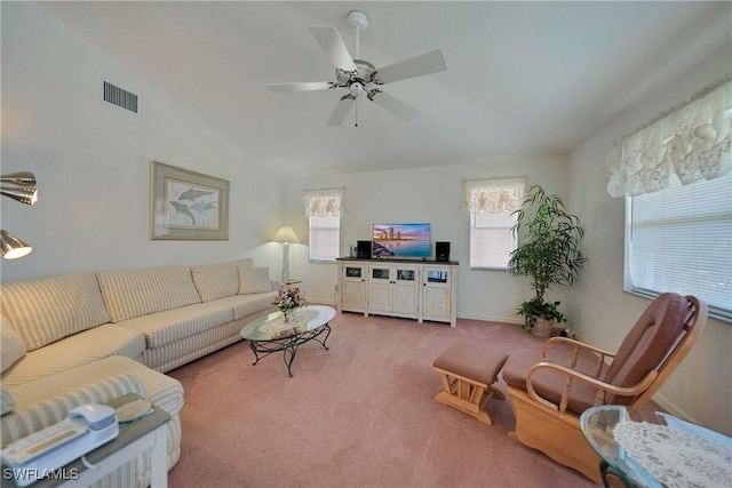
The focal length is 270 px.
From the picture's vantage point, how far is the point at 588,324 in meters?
3.21

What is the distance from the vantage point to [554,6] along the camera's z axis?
171 cm

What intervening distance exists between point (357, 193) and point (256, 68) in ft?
8.34

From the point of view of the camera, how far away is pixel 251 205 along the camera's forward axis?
4551 mm

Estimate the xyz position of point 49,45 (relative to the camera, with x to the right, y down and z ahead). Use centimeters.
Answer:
(-271, -170, 233)

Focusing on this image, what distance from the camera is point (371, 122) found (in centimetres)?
332

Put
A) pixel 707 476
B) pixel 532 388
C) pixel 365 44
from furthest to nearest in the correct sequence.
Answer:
pixel 365 44 → pixel 532 388 → pixel 707 476

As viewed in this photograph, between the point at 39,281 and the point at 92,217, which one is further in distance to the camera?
the point at 92,217

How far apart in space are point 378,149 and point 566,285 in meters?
3.24

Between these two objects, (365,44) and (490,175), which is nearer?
(365,44)

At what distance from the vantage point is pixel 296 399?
83.7 inches

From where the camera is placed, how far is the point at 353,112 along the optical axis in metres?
3.15

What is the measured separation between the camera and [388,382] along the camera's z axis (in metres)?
2.39

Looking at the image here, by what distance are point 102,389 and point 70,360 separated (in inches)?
45.5

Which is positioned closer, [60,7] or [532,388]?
[532,388]

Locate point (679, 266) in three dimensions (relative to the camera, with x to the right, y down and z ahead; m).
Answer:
(2.33, 0.17, 2.02)

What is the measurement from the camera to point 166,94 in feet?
10.5

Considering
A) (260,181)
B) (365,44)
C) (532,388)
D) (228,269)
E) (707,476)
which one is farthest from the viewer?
(260,181)

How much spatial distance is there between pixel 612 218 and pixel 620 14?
6.10 ft

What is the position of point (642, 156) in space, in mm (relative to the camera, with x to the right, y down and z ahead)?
(2184, -696, 2152)

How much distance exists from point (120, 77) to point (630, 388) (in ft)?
15.6

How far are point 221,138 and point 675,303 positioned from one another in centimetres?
483

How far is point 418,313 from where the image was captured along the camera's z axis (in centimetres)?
407
